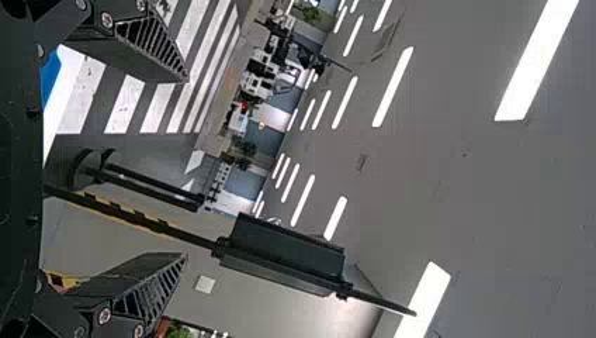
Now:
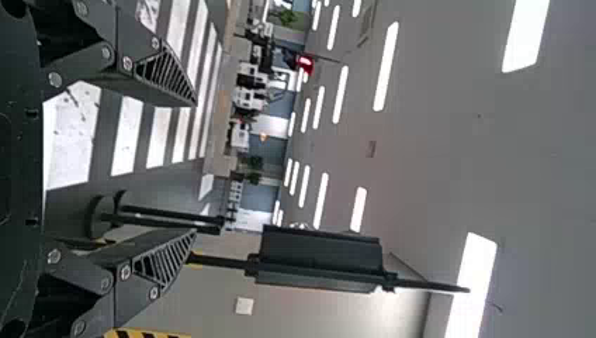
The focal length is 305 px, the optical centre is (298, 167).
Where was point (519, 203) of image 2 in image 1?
[479, 244]
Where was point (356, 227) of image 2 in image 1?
[329, 233]
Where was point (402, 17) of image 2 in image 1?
[418, 45]
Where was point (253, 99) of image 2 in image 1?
[260, 87]
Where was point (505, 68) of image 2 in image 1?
[497, 116]
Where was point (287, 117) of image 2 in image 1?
[289, 112]
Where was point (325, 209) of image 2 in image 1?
[304, 209]
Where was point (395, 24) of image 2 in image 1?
[410, 49]
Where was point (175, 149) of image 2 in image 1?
[171, 120]
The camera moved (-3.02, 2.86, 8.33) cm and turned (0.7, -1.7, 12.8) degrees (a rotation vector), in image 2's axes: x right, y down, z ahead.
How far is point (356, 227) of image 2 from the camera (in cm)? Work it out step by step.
Match in image 1: (329, 233)
Lens distortion: small
Corrected for the turn = (329, 233) rotated by (-0.7, 1.7, -12.8) degrees = (353, 228)
Parallax in x = 353 - 356 = -3 px, too small to triangulate
Estimated depth ~ 451.4 cm
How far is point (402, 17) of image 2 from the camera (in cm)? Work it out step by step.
Match in image 1: (418, 45)
Lens distortion: small
Corrected for the turn = (418, 45) rotated by (-0.7, 1.7, -12.8) degrees = (398, 23)
Parallax in y = 23 - 17 = 6 px, too small to triangulate
Estimated depth ~ 415.3 cm
